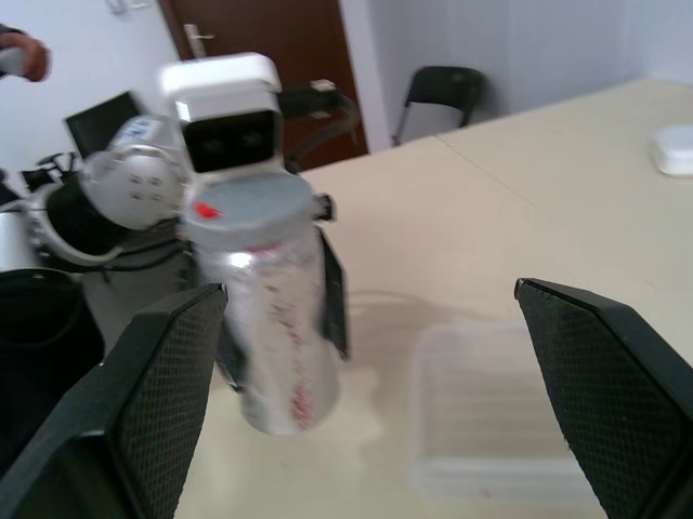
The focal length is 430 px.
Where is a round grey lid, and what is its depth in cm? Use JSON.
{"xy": [261, 210], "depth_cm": 15.7}
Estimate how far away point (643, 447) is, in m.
0.06
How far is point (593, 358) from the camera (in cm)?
7.2
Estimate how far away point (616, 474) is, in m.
0.07
